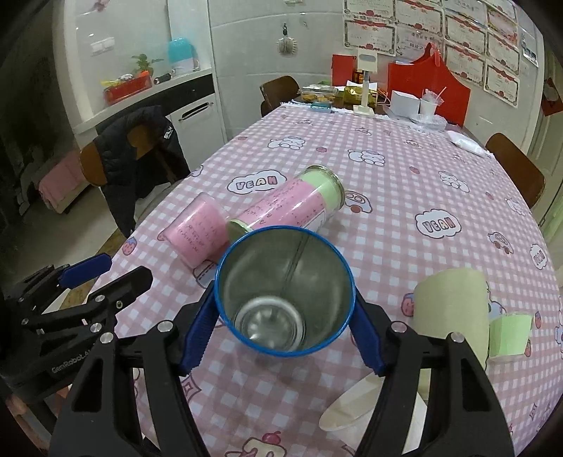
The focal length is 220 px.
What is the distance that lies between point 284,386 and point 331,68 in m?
1.265

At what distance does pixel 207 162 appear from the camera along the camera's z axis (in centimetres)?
40.8

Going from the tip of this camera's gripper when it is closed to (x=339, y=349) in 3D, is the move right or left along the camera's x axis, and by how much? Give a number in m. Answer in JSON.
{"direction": "right", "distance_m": 0.053}

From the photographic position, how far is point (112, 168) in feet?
2.081

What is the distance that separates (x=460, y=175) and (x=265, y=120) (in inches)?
21.10

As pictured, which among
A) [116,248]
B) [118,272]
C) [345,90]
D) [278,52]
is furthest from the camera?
[116,248]

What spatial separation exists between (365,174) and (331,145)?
0.124m

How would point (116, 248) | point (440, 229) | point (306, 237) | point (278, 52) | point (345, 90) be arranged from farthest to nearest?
point (116, 248), point (278, 52), point (345, 90), point (440, 229), point (306, 237)

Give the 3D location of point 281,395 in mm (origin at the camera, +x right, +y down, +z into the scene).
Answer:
(1, 142, 146)

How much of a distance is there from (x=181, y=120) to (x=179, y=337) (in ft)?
4.339

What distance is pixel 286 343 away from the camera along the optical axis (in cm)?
12.5

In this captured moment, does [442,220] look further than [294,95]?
No

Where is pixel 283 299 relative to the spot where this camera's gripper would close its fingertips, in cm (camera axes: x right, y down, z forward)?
(0.1, 1.0, 1.0)

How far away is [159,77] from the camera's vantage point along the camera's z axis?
909 mm

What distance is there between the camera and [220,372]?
16.2 centimetres

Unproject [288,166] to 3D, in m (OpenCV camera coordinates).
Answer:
(0.013, -0.114, 0.383)

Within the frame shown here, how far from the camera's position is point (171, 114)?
3.227ft

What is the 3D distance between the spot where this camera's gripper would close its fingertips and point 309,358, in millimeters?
92

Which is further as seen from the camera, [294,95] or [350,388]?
[294,95]

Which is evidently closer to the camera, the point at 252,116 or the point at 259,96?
the point at 259,96

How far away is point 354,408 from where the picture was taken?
124mm

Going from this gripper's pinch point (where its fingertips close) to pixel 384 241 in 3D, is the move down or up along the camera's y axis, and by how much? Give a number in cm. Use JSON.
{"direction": "up", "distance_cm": 2.1}

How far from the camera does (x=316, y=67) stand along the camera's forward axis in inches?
37.28

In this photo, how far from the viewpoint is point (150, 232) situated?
0.940 ft

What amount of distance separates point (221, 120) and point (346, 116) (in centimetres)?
110.5

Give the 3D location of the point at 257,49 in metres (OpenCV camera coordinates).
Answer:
(-0.137, -1.062, 0.956)

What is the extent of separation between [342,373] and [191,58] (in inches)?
64.46
